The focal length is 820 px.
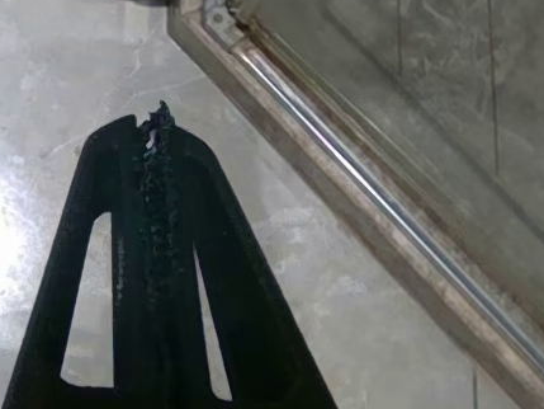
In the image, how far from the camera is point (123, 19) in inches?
27.89

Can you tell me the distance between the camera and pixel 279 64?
686 mm

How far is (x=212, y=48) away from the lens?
683mm

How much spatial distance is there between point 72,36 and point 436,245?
1.118 feet

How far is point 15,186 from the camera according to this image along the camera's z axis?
0.654 metres

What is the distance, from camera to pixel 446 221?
0.689m

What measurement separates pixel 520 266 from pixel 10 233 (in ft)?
1.240

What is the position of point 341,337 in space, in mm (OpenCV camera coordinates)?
(52, 108, 713)

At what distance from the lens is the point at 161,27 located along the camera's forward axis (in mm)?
719

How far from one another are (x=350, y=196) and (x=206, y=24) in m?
0.180

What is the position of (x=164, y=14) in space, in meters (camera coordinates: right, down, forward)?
(-0.093, -0.164, 0.720)

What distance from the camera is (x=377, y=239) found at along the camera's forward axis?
2.325 ft

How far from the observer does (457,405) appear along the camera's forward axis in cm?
72.4

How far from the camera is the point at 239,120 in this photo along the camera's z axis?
0.724 m

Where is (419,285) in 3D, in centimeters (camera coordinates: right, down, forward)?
(11.1, 6.4, 70.8)

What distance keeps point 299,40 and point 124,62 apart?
0.548 ft
